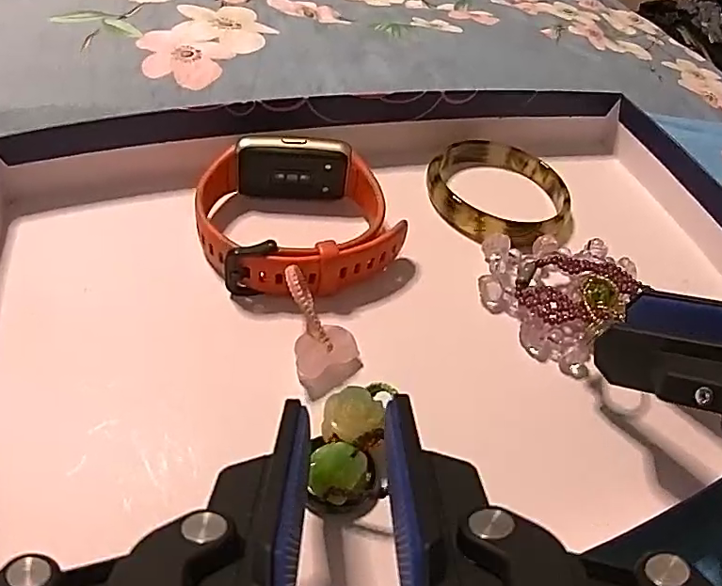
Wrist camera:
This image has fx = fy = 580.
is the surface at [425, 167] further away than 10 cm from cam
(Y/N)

Y

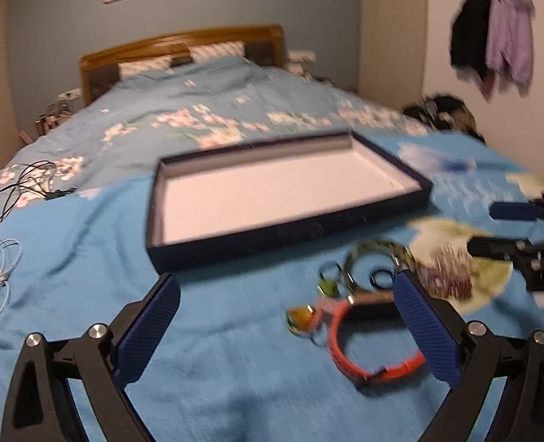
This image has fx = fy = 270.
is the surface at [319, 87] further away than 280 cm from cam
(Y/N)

N

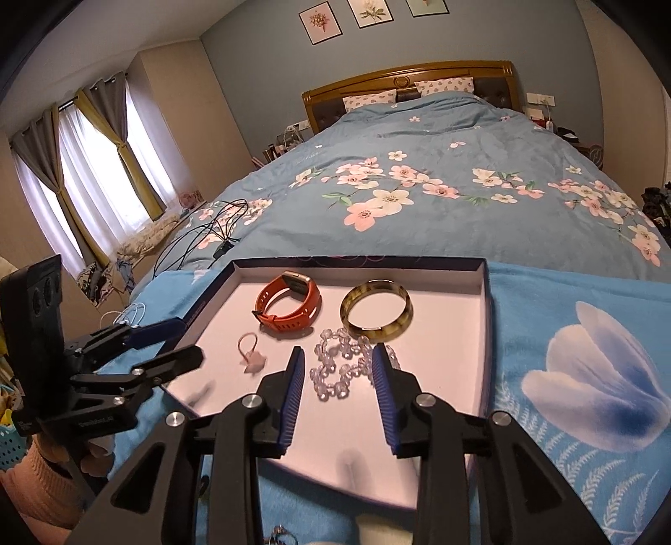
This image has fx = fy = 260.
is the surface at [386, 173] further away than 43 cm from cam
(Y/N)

Y

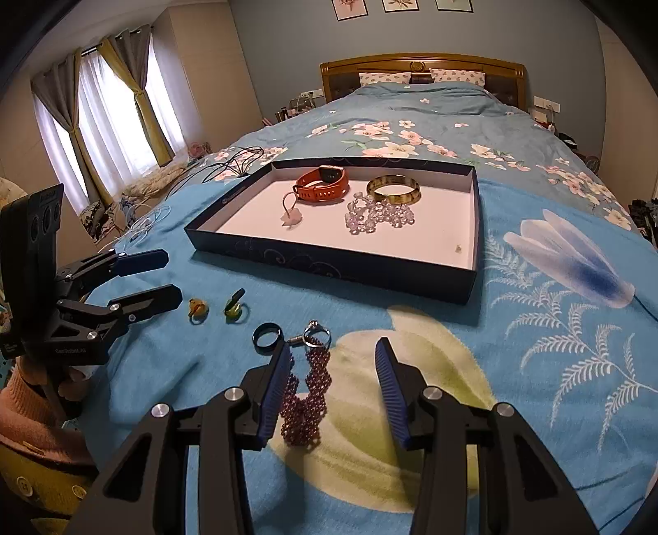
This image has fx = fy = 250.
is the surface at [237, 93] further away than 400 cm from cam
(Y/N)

N

